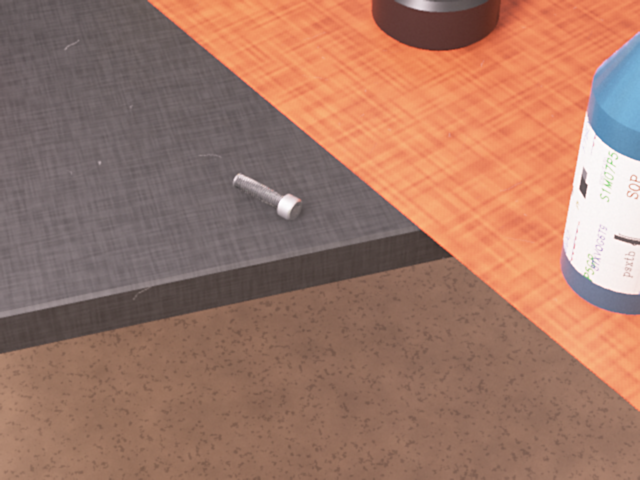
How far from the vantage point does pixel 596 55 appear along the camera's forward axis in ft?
2.703

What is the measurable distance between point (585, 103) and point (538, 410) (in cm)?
86.8

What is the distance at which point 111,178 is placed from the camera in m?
0.745

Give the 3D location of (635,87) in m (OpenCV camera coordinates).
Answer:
(0.136, -0.066, 0.599)

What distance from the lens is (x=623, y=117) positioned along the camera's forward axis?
0.603m

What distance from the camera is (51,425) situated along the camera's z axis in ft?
5.214

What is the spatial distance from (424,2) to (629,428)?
913mm

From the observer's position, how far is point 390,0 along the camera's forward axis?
81.2 centimetres

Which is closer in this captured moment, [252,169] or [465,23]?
[252,169]

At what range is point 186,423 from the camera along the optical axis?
1.592 meters

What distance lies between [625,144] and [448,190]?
0.147 meters

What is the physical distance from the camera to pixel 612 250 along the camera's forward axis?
65.1 centimetres

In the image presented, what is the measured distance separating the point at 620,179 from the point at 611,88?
0.042 m

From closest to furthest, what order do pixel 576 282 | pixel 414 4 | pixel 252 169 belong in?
pixel 576 282 → pixel 252 169 → pixel 414 4

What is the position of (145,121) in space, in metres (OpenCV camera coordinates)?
(-0.098, -0.066, 0.779)

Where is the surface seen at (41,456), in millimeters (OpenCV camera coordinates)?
(-312, 242, 1558)

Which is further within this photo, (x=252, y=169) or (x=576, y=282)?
(x=252, y=169)

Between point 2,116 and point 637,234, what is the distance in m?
0.360

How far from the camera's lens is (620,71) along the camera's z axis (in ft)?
1.988

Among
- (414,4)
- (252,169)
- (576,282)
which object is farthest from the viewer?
(414,4)

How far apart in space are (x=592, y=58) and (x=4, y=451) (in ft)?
3.169

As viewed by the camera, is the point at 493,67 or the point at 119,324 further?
the point at 493,67

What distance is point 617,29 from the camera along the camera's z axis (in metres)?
0.843
